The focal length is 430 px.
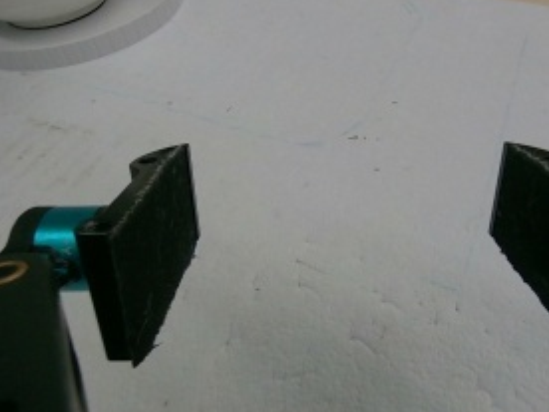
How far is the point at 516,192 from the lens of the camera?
9.6cm

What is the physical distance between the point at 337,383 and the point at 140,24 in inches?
10.87

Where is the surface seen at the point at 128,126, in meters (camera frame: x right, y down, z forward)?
(-0.083, -0.046, 0.253)

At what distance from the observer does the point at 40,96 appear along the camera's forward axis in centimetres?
28.3

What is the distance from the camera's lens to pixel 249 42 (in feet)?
0.975

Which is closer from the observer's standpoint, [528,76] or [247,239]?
[247,239]

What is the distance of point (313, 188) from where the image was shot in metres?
0.205

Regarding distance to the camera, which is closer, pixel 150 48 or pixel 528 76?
pixel 528 76

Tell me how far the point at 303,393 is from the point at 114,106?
202mm

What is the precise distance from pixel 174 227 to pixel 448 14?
0.276 metres

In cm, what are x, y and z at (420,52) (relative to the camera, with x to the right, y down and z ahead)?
(9.3, -9.8, 26.6)

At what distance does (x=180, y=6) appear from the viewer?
342mm

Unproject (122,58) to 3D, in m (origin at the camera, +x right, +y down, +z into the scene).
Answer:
(-0.103, -0.101, 0.301)

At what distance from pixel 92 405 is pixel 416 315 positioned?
0.119m

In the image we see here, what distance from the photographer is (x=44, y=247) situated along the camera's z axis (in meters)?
0.086

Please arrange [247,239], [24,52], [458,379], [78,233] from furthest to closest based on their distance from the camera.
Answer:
[24,52] → [247,239] → [458,379] → [78,233]

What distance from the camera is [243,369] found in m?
0.155

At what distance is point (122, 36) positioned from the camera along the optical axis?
0.306 metres

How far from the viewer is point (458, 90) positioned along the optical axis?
0.781 feet

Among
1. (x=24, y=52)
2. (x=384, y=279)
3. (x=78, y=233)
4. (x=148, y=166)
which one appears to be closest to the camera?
(x=78, y=233)

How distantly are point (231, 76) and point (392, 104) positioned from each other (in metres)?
0.103

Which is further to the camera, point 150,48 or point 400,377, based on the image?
point 150,48

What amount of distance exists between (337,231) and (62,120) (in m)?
0.181
